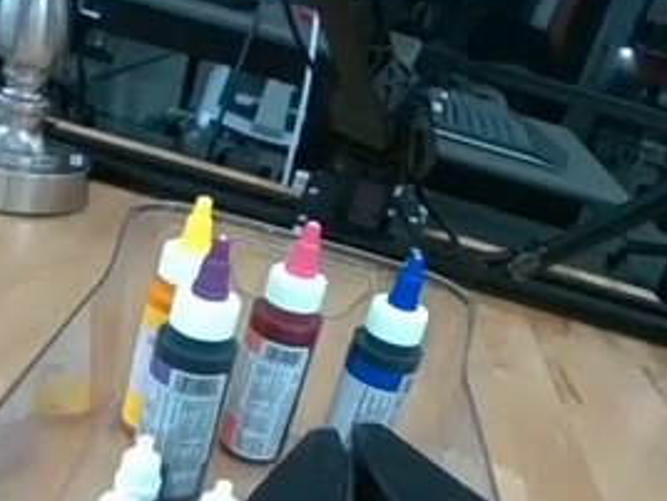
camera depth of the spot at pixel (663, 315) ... 79 cm.
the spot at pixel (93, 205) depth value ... 69 cm.
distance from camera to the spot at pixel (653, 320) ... 77 cm.
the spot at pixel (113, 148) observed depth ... 79 cm.
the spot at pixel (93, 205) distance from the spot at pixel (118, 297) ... 33 cm.
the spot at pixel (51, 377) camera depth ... 36 cm.
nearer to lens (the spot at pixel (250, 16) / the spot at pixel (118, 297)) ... The spot at pixel (118, 297).
